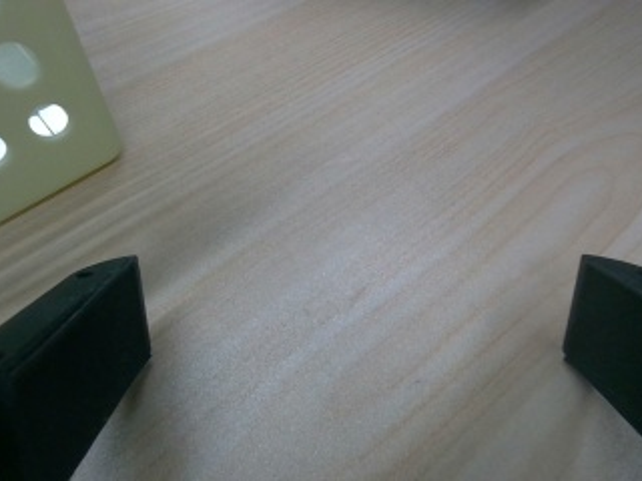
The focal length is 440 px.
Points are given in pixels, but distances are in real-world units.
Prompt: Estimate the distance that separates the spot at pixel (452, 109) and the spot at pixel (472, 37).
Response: 4 centimetres

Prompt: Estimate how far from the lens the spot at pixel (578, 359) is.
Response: 9 centimetres

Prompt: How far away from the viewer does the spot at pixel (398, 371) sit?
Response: 9 centimetres

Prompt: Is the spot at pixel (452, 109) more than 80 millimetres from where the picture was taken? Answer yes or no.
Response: Yes

